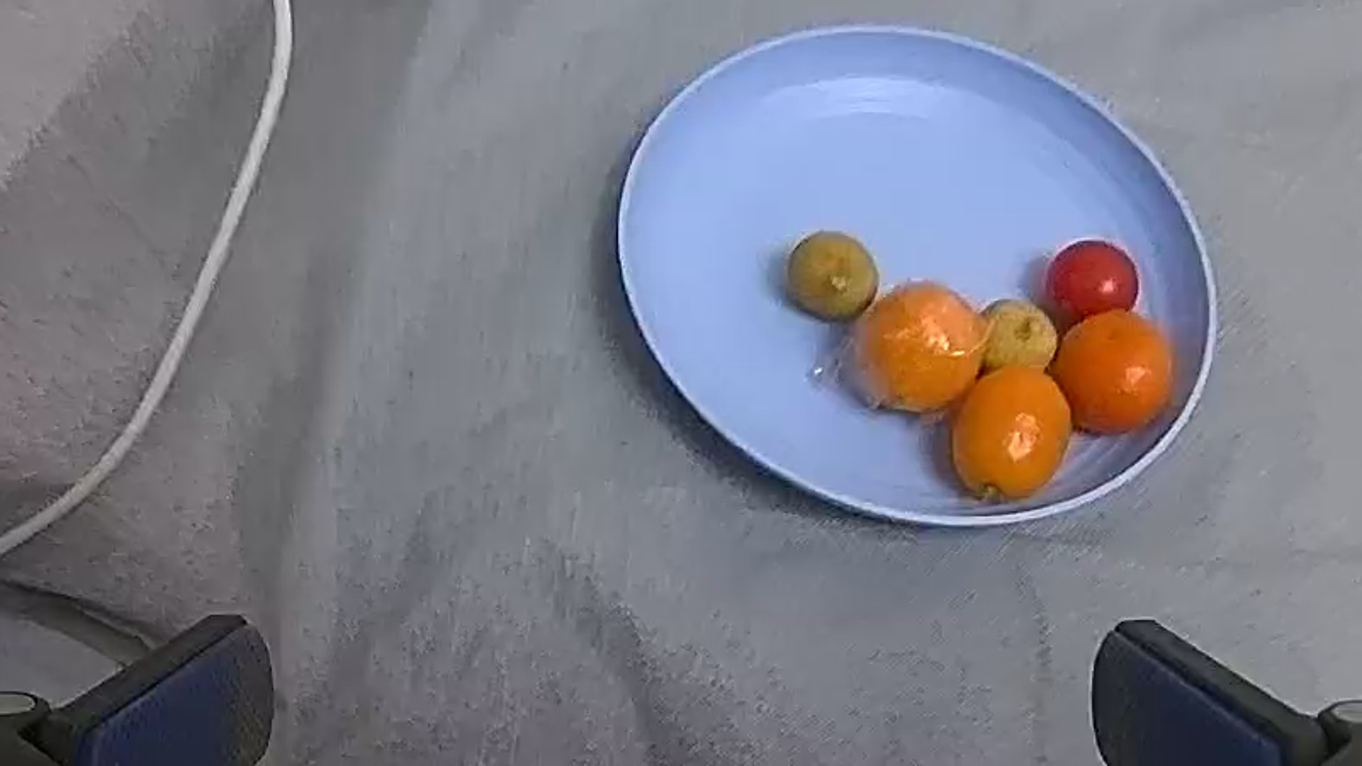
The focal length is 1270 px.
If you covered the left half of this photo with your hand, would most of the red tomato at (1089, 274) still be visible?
yes

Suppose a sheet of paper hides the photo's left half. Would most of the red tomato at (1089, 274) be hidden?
no

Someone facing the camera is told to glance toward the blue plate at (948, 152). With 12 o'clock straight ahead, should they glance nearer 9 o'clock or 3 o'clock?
9 o'clock

